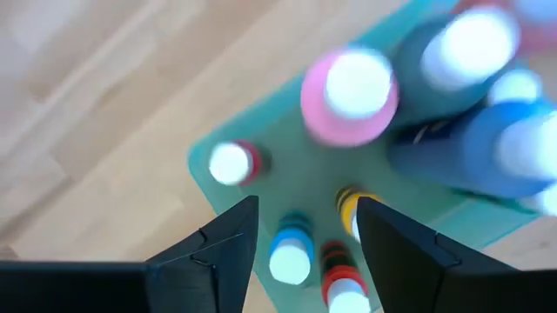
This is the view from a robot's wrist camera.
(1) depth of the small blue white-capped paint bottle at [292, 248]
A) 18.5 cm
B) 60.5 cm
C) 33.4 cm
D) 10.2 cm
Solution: A
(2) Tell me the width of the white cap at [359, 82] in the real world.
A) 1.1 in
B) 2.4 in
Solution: A
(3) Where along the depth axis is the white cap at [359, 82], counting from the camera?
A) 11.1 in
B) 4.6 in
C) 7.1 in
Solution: B
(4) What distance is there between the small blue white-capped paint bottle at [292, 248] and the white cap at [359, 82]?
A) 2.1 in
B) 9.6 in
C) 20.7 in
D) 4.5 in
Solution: D
